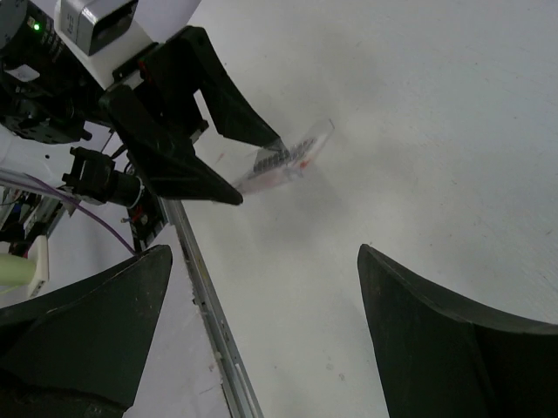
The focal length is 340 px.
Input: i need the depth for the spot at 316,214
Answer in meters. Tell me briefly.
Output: Looking through the camera, the spot at 316,214 is about 0.383 meters away.
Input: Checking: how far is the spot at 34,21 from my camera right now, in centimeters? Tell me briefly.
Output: The spot at 34,21 has a depth from the camera of 24.6 centimeters.
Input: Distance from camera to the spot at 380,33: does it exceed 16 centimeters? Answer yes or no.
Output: yes
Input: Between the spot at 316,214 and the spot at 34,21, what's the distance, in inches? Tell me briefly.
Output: The 3D distance between the spot at 316,214 and the spot at 34,21 comes to 11.6 inches.
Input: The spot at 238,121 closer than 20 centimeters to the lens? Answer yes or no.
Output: no
